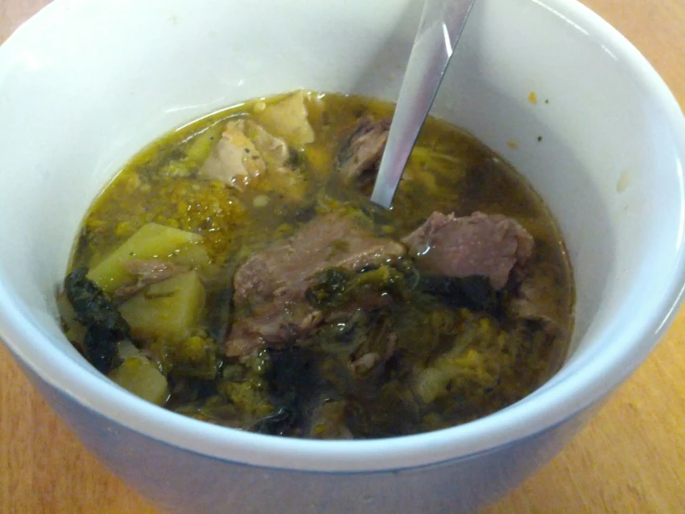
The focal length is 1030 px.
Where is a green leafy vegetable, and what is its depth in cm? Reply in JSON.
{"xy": [96, 320], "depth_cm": 19.7}
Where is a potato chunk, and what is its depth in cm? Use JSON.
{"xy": [139, 250], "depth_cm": 21.9}
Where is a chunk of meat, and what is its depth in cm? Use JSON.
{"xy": [295, 276], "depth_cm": 21.4}
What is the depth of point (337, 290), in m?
0.209
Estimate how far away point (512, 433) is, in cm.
15.3
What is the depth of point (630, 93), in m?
0.200
